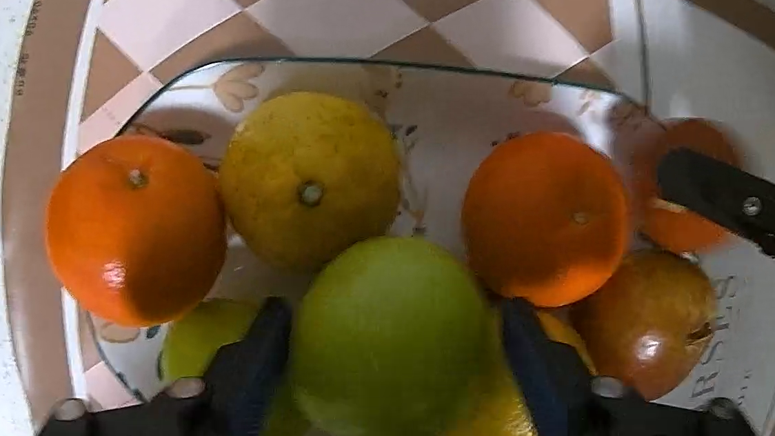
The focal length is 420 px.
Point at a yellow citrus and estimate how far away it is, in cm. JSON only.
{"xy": [312, 180], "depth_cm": 10.9}
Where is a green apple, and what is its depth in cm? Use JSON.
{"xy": [388, 339], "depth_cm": 9.4}
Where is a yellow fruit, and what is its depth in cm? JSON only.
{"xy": [502, 421], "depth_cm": 11.8}
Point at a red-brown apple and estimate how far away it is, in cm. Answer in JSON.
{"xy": [647, 325], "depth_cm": 12.8}
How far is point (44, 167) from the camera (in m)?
0.152
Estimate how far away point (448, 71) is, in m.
0.152
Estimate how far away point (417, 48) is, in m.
0.179
